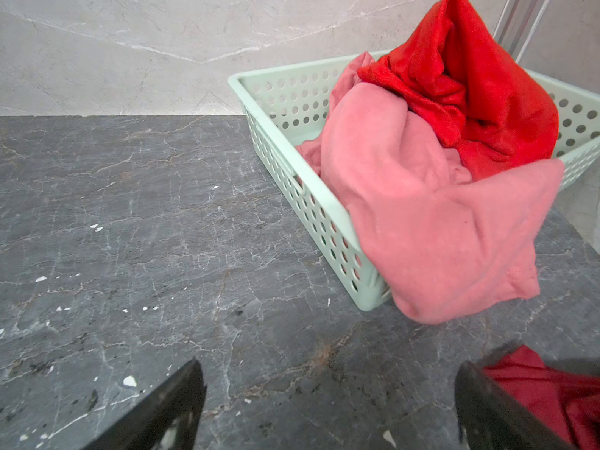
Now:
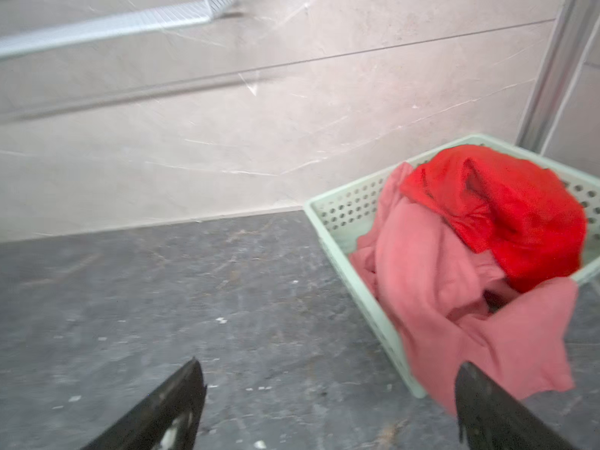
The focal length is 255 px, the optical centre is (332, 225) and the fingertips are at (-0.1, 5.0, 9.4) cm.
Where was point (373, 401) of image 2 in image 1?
[306, 319]
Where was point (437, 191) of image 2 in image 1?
[406, 64]
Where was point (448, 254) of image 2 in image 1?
[414, 138]
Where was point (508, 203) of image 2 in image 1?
[490, 78]
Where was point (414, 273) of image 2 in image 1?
[374, 139]
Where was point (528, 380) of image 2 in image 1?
[495, 286]
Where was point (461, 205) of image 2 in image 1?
[434, 83]
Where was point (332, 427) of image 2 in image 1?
[245, 352]
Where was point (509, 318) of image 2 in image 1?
[496, 187]
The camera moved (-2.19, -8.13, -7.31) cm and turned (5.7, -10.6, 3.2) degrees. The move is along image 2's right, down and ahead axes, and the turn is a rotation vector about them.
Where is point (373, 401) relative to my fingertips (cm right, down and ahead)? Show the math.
Same point in image 1: (306, 319)
Lens distortion: small, but non-square pixels can throw off triangulation
Depth ≈ 25.4 cm
Right of the camera ≈ 4.2 cm
Down from the camera ≈ 16.4 cm
Offset = (right, down, depth) - fingertips = (4.2, 16.4, 25.4) - (-0.1, 5.0, 9.4) = (4.3, 11.4, 16.0) cm
Between the fingers? no
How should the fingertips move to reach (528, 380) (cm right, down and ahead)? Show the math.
Same point in image 1: (495, 286)
Lens distortion: small, but non-square pixels can throw off triangulation
Depth ≈ 20.7 cm
Right of the camera ≈ 16.0 cm
Down from the camera ≈ 11.8 cm
Offset = (right, down, depth) - fingertips = (16.0, 11.8, 20.7) - (-0.1, 5.0, 9.4) = (16.1, 6.8, 11.3) cm
Between the fingers? no
